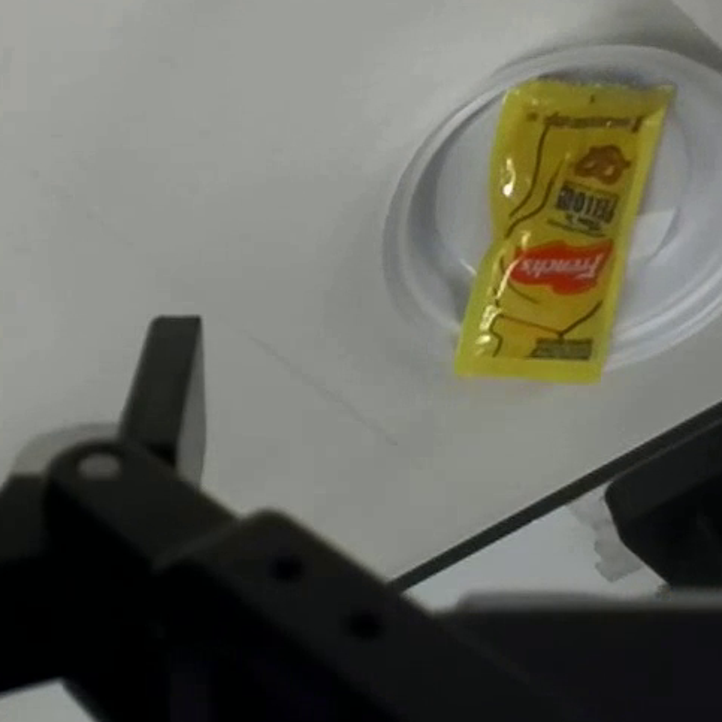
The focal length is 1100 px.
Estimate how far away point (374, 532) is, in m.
0.338
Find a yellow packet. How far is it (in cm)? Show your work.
Location: (579, 129)
Edges: (493, 216), (627, 244)
Apparent size = sqrt((627 - 493)^2 + (244 - 216)^2) = 137 px
True size: about 3.3 cm
Depth = focal length * true size / apparent size = 1100 * 3.3 / 137 = 26.5 cm
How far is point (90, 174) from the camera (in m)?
0.251
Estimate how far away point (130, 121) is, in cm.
24.3
